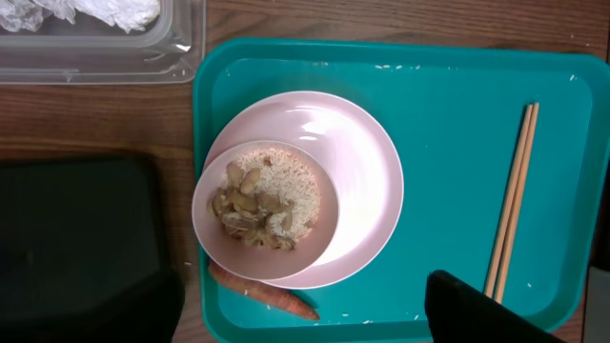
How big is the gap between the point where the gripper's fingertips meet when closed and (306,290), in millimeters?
243

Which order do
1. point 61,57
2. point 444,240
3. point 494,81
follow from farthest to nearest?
point 444,240 → point 494,81 → point 61,57

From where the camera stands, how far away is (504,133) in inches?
12.38

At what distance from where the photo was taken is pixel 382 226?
30.3 centimetres

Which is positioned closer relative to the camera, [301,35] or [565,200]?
[301,35]

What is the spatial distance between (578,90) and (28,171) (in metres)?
0.533

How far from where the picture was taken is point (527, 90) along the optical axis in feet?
1.015

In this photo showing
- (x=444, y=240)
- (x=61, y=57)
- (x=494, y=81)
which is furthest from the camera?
(x=444, y=240)

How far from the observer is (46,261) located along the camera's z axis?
0.286 meters

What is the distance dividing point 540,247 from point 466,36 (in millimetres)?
245

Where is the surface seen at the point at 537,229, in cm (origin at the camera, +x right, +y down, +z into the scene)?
(25.4, 6.3, 33.8)

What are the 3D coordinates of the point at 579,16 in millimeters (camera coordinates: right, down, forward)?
(270, -154, 304)

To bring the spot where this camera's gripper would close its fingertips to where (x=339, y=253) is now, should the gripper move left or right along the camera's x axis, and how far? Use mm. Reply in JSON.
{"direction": "right", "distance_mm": 34}

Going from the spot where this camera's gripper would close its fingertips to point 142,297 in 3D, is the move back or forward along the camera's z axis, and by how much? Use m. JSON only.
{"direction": "back", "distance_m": 0.023}

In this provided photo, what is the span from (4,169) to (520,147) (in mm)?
489

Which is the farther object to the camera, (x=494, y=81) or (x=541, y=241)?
(x=541, y=241)

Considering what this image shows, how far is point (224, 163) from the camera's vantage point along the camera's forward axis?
10.55 inches

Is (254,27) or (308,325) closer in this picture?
(254,27)

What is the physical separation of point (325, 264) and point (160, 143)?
0.197 meters

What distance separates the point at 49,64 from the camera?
10.18 inches

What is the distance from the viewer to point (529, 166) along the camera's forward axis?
0.324 metres

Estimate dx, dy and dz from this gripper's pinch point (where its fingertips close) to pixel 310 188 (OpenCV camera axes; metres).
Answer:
(0.004, -0.020, 0.186)

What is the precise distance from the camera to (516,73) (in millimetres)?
305

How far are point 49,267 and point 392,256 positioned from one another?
0.334 metres

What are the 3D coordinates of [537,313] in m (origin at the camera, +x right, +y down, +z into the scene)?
(0.271, 0.166, 0.360)

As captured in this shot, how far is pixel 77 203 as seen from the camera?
0.917 ft

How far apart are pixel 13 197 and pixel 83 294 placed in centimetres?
10.8
